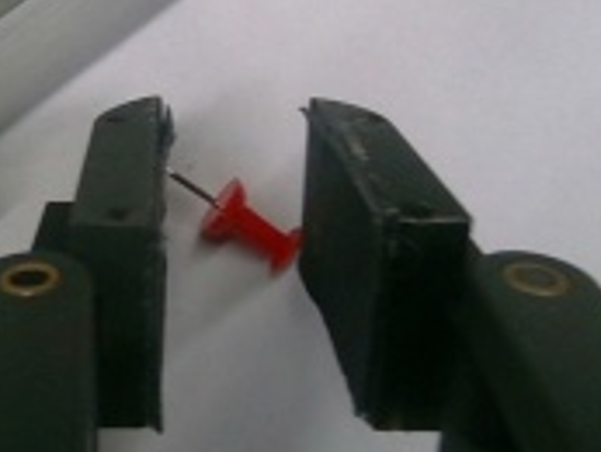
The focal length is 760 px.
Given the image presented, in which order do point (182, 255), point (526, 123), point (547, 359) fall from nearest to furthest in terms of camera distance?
point (547, 359), point (182, 255), point (526, 123)

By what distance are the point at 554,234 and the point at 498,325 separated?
70 mm

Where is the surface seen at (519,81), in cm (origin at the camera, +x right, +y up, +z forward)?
(3.6, 2.5, 13.5)

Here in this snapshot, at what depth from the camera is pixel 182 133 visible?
0.374ft

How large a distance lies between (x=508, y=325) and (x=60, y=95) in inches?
2.85

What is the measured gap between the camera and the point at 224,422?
0.358ft

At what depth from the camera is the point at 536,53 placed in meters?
0.137

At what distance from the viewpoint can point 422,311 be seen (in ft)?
0.248

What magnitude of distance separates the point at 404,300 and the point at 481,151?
62 millimetres

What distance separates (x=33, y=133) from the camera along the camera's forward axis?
10.6cm

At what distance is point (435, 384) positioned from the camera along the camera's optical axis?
79 millimetres

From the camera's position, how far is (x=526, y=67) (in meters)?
0.136

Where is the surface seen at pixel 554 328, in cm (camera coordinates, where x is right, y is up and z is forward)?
(2.0, -0.8, 6.7)

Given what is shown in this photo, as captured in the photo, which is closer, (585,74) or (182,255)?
(182,255)

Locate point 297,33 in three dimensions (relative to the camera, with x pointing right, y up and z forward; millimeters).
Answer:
(-1, 32, 123)

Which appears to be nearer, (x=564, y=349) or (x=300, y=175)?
(x=564, y=349)

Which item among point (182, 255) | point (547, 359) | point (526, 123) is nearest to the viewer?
point (547, 359)

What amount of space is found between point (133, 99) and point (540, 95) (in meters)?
0.070

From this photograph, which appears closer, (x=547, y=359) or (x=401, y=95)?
(x=547, y=359)

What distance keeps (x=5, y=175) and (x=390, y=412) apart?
6.2 centimetres

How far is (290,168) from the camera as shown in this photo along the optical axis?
0.119 meters

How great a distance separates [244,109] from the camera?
0.118 meters
